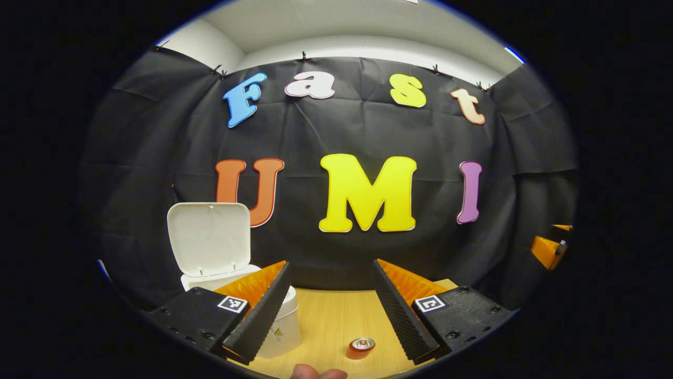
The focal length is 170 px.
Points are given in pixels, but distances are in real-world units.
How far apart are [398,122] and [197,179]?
885mm

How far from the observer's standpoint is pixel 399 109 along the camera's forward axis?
589 mm

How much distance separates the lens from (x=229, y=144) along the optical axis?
59.8 cm

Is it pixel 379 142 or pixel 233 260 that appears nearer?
pixel 233 260

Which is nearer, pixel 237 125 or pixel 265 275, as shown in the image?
pixel 265 275

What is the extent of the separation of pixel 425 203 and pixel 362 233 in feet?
0.88

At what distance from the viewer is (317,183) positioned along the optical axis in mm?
568

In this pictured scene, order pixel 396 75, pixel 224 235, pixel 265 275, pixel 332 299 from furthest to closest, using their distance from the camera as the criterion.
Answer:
pixel 396 75 → pixel 332 299 → pixel 224 235 → pixel 265 275

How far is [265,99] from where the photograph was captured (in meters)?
0.61

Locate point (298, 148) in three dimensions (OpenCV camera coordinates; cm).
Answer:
(-13.1, -18.8, 58.6)

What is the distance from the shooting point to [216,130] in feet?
1.97

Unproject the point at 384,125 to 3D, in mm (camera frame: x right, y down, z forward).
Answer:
(193, -301, 583)

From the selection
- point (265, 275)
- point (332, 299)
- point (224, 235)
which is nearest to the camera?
point (265, 275)

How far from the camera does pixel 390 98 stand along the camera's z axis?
23.32 inches

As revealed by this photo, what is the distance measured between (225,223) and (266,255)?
323 mm

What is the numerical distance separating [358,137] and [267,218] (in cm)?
46.8

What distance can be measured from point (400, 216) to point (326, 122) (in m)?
0.47

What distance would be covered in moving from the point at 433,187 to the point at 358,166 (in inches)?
11.81

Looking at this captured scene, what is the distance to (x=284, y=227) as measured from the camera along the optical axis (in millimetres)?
558

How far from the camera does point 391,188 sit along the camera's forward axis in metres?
0.56

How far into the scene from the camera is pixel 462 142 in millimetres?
543

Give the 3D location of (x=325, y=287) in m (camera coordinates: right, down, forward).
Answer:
(-0.037, 0.411, 0.560)
